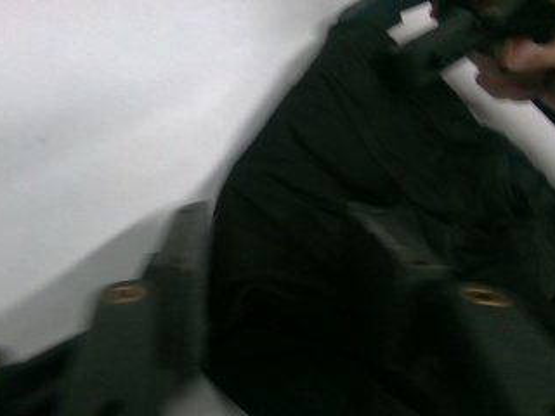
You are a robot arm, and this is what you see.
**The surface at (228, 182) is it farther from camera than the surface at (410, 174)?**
no

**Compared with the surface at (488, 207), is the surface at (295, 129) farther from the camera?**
no

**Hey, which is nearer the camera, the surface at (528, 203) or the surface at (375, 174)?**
the surface at (375, 174)

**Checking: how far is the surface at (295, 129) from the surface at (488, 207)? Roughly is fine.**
about 123 millimeters

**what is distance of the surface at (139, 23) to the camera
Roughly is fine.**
about 136 millimeters

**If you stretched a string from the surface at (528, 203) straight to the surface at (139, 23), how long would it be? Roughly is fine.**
about 226 millimeters

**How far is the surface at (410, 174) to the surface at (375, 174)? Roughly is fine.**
about 26 millimeters

